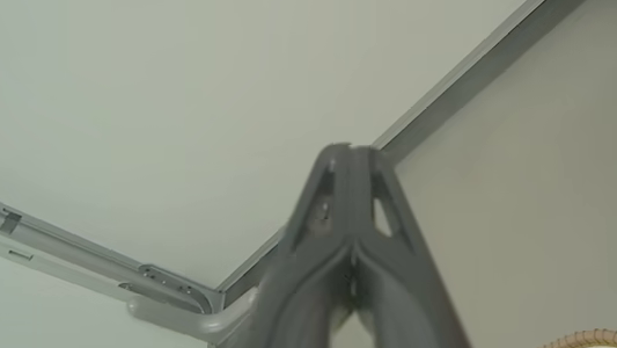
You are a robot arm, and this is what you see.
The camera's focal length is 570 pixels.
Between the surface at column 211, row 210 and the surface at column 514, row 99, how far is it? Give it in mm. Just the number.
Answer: 560
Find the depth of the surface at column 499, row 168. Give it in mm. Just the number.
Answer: 787
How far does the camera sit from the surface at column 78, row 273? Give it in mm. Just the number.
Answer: 1015
